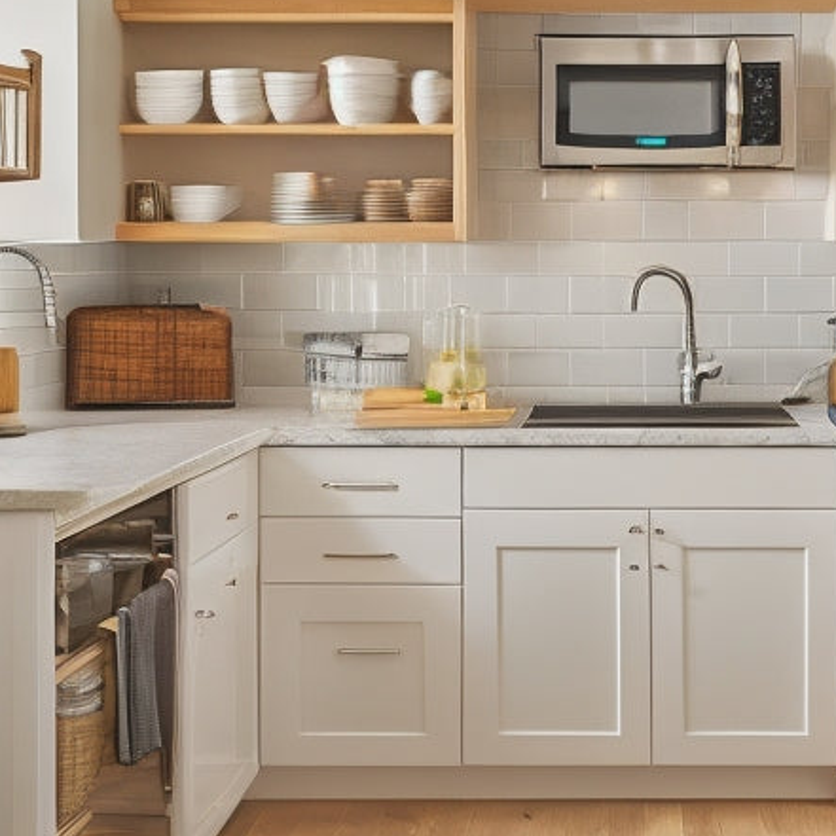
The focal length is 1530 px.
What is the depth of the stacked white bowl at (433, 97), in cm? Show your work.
Edges: (429, 69), (429, 126)
Actual size: about 15.1 cm
Apparent size = 126 - 69 = 57 px
Distance = focal length * actual size / apparent size = 1530 * 15.1 / 57 = 405.3 cm
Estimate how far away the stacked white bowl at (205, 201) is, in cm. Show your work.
Edges: (169, 203), (240, 203)
Actual size: about 18.7 cm
Apparent size = 240 - 169 = 71 px
Distance = focal length * actual size / apparent size = 1530 * 18.7 / 71 = 403.0 cm
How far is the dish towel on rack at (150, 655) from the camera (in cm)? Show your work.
Edges: (146, 587), (144, 759)
Actual size: about 31.3 cm
Apparent size = sqrt((146 - 144)^2 + (759 - 587)^2) = 172 px
Distance = focal length * actual size / apparent size = 1530 * 31.3 / 172 = 278.4 cm
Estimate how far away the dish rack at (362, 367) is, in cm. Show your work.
Edges: (304, 368), (409, 368)
Actual size: about 28.3 cm
Apparent size = 409 - 304 = 105 px
Distance = focal length * actual size / apparent size = 1530 * 28.3 / 105 = 412.4 cm
